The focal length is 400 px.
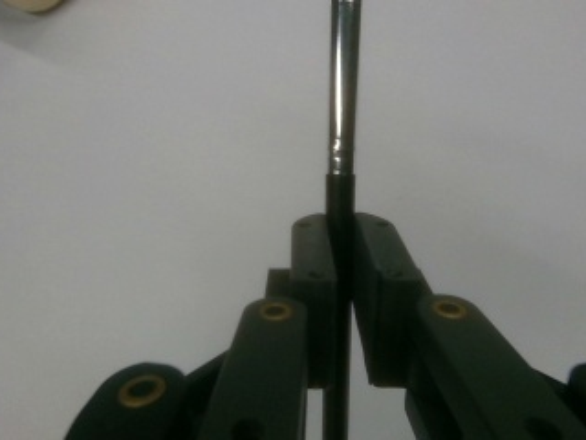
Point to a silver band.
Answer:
(343, 110)

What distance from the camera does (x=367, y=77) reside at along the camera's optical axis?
0.25m

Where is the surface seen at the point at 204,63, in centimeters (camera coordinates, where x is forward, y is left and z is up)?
(26.6, 5.9, 10.4)

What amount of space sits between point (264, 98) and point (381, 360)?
20.7 centimetres

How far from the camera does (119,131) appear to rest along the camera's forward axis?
0.814 ft

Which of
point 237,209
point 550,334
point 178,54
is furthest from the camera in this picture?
point 178,54

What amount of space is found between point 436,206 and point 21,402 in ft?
0.73

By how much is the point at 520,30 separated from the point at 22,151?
32.6 cm

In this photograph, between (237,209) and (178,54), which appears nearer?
(237,209)

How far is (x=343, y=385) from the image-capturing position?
0.09 m

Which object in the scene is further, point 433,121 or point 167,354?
point 433,121

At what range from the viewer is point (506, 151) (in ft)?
0.72

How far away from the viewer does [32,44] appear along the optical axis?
0.939 feet

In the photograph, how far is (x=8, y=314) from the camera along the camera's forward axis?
205mm

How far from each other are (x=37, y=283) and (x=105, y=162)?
76 millimetres

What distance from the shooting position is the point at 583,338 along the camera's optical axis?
0.18 metres

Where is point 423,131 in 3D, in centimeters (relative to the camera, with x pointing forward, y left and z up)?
(23.0, -7.6, 5.2)

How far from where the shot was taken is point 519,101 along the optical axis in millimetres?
233
